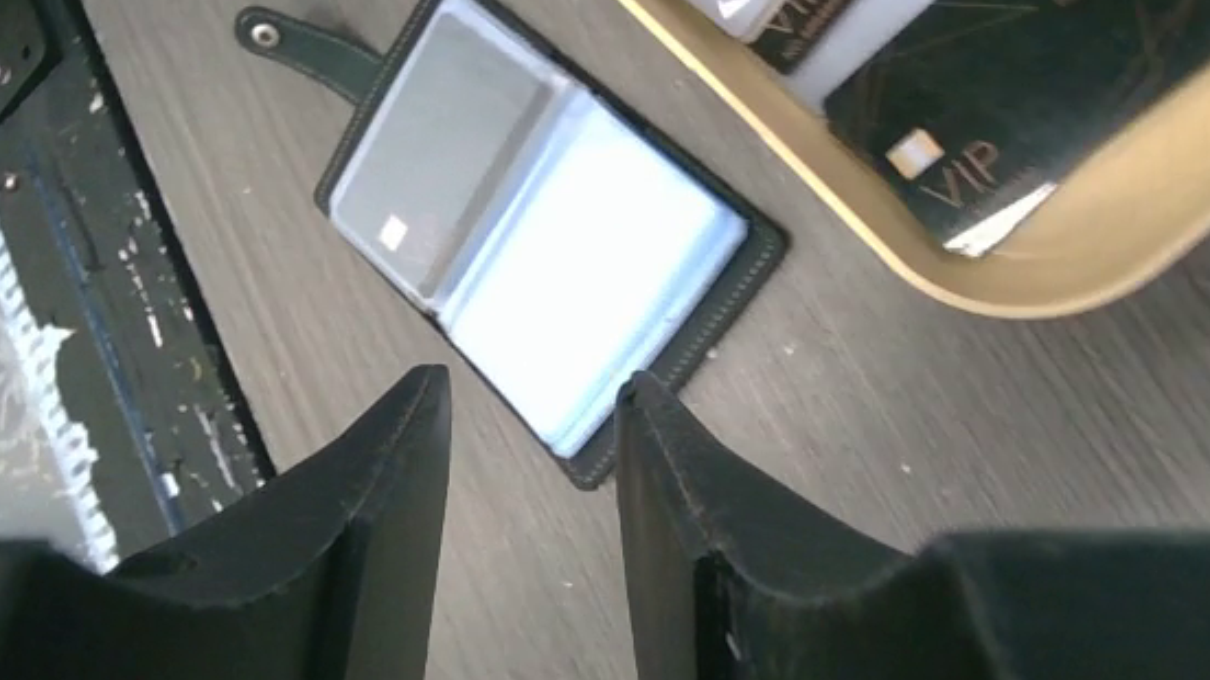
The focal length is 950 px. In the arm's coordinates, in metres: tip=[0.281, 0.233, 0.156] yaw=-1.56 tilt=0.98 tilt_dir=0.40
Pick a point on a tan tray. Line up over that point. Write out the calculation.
Tan tray: pixel (1197, 154)
Where the gripper would land: (779, 337)
Offset right in the picture ≈ 0.101 m
Offset up in the picture ≈ 0.046 m
Picture right, in the arm's axes = (cos(yaw), sin(yaw)) = (cos(-1.56), sin(-1.56)) = (0.011, -1.000)
Picture up, in the arm's axes = (-sin(yaw), cos(yaw)) = (1.000, 0.011)
Move = offset right · picture right + offset up · picture up = 0.101 · (0.011, -1.000) + 0.046 · (1.000, 0.011) = (0.047, -0.100) m
New position = tip + move = (0.281, 0.233) + (0.047, -0.100) = (0.328, 0.133) m
Length of the move = √(0.047² + (-0.100)²) = 0.110 m
Lined up to begin with (within 0.02 m)? 0.110 ≥ 0.02, so no
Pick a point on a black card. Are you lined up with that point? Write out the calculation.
Black card: pixel (1094, 5)
Where the gripper would land: (779, 337)
Offset right in the picture ≈ 0.080 m
Offset up in the picture ≈ 0.081 m
Picture right, in the arm's axes = (cos(yaw), sin(yaw)) = (cos(-1.56), sin(-1.56)) = (0.011, -1.000)
Picture up, in the arm's axes = (-sin(yaw), cos(yaw)) = (1.000, 0.011)
Move = offset right · picture right + offset up · picture up = 0.080 · (0.011, -1.000) + 0.081 · (1.000, 0.011) = (0.082, -0.079) m
New position = tip + move = (0.281, 0.233) + (0.082, -0.079) = (0.363, 0.154) m
Length of the move = √(0.082² + (-0.079)²) = 0.114 m
Lined up (within 0.02 m)? 0.114 ≥ 0.02, so no
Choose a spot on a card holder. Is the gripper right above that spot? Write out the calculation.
Card holder: pixel (463, 187)
Where the gripper would land: (779, 337)
Offset right in the picture ≈ -0.105 m
Offset up in the picture ≈ 0.048 m
Picture right, in the arm's axes = (cos(yaw), sin(yaw)) = (cos(-1.56), sin(-1.56)) = (0.011, -1.000)
Picture up, in the arm's axes = (-sin(yaw), cos(yaw)) = (1.000, 0.011)
Move = offset right · picture right + offset up · picture up = -0.105 · (0.011, -1.000) + 0.048 · (1.000, 0.011) = (0.047, 0.106) m
New position = tip + move = (0.281, 0.233) + (0.047, 0.106) = (0.328, 0.339) m
Length of the move = √(0.047² + 0.106²) = 0.116 m
Lined up (within 0.02 m)? 0.116 ≥ 0.02, so no
